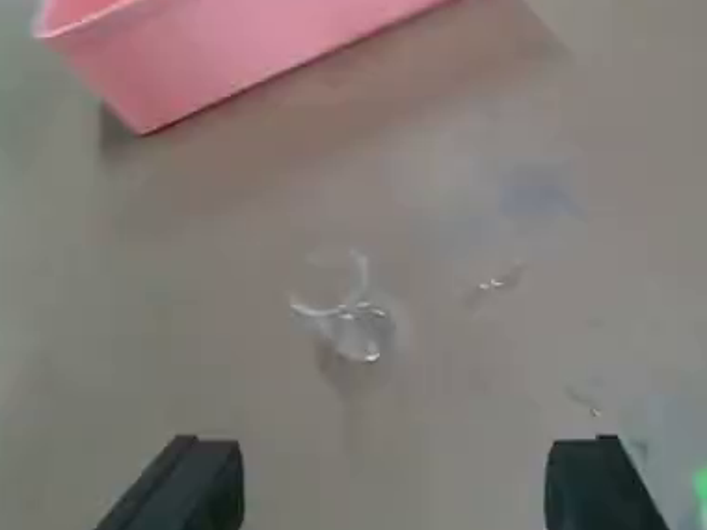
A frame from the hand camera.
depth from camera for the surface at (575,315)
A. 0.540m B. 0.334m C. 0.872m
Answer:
B.
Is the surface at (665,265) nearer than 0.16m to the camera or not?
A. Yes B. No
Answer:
B.
